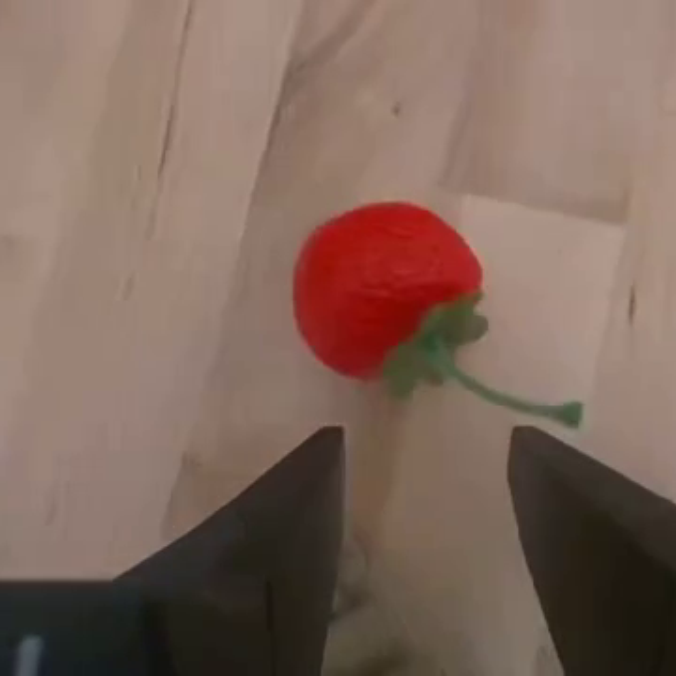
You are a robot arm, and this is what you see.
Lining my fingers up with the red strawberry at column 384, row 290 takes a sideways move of one centimetre left.
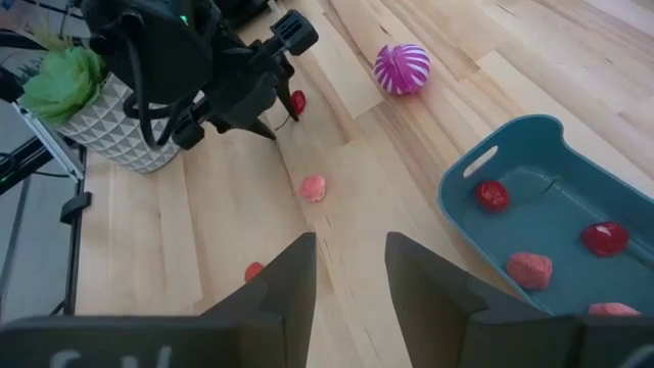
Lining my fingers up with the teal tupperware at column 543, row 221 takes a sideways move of sixteen centimetres right.
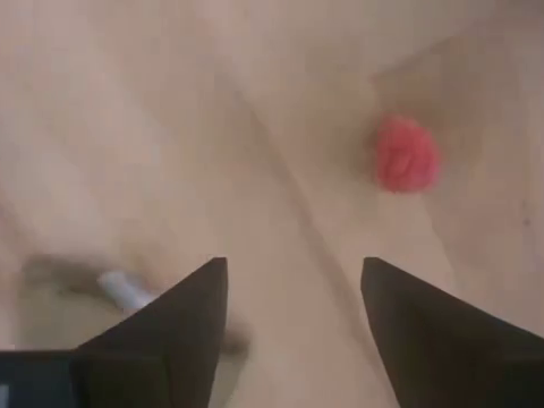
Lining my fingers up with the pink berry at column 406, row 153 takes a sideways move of four centimetres right.
